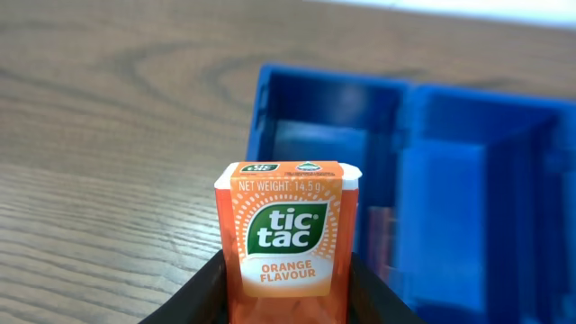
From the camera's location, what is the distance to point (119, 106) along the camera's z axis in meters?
0.273

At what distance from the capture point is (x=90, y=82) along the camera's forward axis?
0.279 metres

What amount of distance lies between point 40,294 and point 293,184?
281 millimetres

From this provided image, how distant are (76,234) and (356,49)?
30.4 cm

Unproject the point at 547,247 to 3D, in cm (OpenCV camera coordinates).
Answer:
(17.2, 5.5, 18.7)

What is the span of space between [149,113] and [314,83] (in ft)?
0.542

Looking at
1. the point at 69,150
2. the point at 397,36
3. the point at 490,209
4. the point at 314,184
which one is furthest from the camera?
the point at 397,36

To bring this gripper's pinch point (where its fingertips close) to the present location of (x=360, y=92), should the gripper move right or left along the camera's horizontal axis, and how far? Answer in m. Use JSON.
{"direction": "right", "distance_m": 0.053}

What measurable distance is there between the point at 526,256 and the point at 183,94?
0.994 feet

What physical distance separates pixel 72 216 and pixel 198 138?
12.7cm

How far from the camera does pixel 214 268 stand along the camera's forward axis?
0.071 m

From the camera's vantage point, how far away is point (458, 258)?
23.3 cm

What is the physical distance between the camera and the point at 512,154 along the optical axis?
0.222 metres

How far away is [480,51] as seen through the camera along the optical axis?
282 mm

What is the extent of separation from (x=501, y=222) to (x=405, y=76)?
0.148 meters

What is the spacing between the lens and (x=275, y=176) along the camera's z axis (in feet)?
0.223

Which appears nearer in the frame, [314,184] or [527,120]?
[314,184]

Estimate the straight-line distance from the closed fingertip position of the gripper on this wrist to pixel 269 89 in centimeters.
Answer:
12.2

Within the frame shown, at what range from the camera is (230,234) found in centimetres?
7.1

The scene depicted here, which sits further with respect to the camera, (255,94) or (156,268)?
(255,94)

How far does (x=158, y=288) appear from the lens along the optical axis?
237 mm

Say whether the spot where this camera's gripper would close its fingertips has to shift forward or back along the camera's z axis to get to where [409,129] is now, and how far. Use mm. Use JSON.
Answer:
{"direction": "forward", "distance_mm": 79}

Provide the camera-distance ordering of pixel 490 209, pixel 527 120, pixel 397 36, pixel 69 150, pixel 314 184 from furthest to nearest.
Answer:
pixel 397 36 > pixel 69 150 > pixel 490 209 > pixel 527 120 > pixel 314 184

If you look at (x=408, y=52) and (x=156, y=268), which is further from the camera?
(x=408, y=52)

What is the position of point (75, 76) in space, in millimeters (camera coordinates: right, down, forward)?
(-200, -84, 281)

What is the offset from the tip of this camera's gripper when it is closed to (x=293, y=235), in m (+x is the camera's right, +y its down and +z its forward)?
(0.003, -0.018, -0.026)

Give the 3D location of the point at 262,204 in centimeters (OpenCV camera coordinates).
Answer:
(-0.5, 1.0, 6.9)
